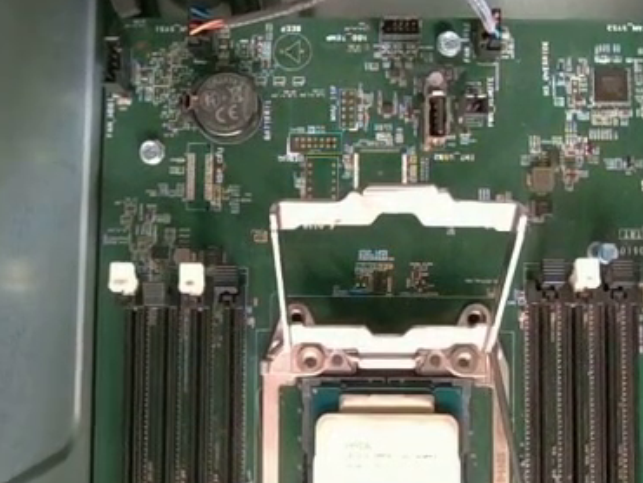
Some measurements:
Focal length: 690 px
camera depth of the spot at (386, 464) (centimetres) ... 20.1
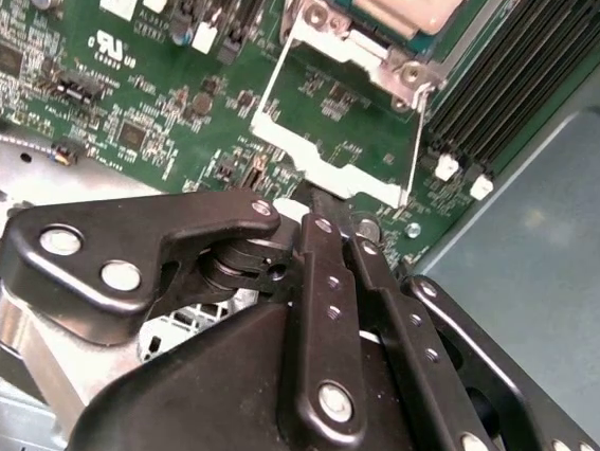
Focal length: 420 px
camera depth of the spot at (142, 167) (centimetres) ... 20.2
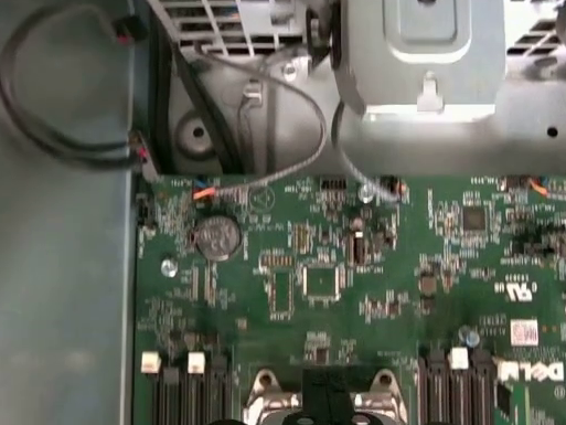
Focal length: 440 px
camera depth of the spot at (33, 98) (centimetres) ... 13.1
